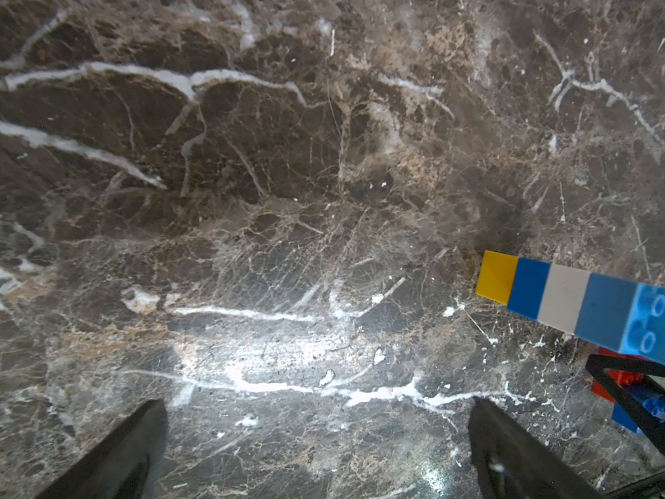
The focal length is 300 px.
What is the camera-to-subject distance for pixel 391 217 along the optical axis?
0.199m

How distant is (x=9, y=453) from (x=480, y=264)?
29.5 cm

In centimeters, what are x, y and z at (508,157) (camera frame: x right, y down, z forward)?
(12.9, -6.4, 23.0)

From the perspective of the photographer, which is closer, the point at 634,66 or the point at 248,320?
the point at 248,320

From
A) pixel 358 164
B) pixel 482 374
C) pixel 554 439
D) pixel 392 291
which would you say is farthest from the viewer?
pixel 554 439

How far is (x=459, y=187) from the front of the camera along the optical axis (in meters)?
0.217

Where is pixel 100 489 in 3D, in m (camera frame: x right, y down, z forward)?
(-0.051, 0.049, 0.064)

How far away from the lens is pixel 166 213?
0.484ft

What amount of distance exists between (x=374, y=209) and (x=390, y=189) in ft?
0.053

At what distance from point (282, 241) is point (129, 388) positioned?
10.7cm

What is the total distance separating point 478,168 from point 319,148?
12.1cm

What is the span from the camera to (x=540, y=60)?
8.95 inches

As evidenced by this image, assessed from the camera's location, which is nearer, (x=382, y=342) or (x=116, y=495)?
(x=116, y=495)

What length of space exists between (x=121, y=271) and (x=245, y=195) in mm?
70

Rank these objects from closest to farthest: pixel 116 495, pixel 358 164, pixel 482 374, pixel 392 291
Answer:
pixel 116 495
pixel 358 164
pixel 392 291
pixel 482 374

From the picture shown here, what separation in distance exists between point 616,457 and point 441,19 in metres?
0.474

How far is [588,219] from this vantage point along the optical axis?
10.91 inches

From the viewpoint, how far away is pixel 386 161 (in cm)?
19.1

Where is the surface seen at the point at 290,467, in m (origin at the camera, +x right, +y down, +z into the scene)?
(-0.028, 0.134, 0.199)

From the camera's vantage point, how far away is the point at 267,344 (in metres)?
0.179

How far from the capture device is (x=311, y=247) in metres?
0.180

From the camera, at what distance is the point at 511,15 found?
8.32 inches

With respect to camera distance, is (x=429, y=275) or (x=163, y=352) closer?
(x=163, y=352)
